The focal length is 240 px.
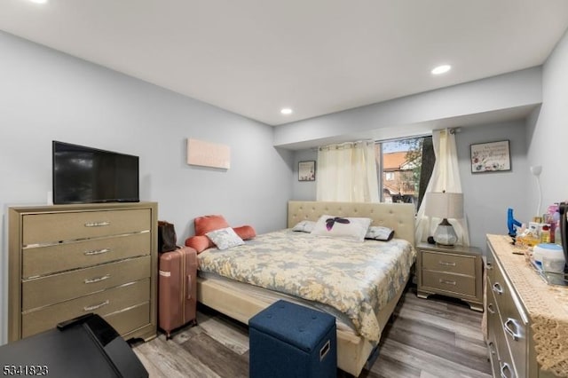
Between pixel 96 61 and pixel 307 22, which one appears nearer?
pixel 307 22

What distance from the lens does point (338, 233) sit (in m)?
3.31

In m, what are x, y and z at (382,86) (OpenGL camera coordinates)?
(1.09, 1.14, -2.67)

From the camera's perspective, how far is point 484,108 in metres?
2.47

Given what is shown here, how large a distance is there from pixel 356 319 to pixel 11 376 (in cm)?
157

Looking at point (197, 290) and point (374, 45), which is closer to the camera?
point (374, 45)

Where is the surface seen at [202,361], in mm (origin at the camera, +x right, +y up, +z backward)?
(-632, -1342, -1873)

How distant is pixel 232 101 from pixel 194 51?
3.58 ft

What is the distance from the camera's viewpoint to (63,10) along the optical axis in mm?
1586

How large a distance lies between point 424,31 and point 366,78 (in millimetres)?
743

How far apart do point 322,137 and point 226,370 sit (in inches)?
119

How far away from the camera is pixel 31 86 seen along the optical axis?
1.91 m

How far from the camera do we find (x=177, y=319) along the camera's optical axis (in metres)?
2.23

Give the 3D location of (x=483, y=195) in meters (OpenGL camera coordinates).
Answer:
(2.48, -0.08, -3.00)

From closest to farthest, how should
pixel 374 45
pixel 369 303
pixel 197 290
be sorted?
pixel 369 303 < pixel 374 45 < pixel 197 290

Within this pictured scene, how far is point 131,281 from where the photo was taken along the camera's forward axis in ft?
6.69

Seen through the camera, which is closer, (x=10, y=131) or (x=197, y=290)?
(x=10, y=131)

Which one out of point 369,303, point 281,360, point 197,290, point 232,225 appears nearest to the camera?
point 281,360

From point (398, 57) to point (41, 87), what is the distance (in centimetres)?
299

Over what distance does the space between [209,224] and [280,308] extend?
1.69 m

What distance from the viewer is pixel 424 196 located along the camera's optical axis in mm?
3369

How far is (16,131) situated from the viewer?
1.84 meters

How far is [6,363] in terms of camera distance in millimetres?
833
